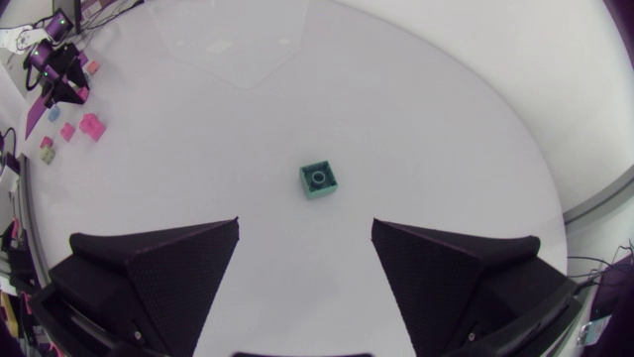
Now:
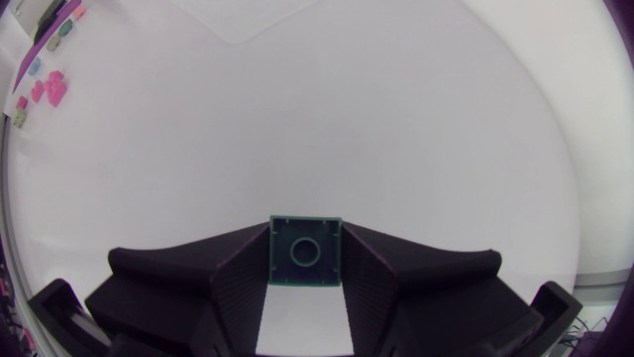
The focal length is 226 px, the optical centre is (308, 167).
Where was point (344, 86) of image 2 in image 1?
[319, 106]
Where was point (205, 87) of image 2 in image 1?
[235, 117]
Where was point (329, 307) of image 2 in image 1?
[337, 231]
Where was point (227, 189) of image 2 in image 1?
[261, 170]
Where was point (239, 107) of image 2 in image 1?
[259, 126]
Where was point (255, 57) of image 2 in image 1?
[262, 96]
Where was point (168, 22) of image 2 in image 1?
[192, 77]
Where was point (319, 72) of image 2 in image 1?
[303, 100]
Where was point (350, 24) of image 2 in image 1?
[317, 67]
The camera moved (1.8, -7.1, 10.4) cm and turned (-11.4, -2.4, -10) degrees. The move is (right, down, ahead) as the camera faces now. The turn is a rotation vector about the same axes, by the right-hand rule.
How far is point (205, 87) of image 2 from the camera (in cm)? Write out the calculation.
Match in image 1: (235, 117)
Lens distortion: too large to triangulate
Depth ~ 16.9 cm
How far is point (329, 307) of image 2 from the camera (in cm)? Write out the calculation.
Match in image 1: (337, 231)
Lens distortion: too large to triangulate
Depth ~ 13.4 cm
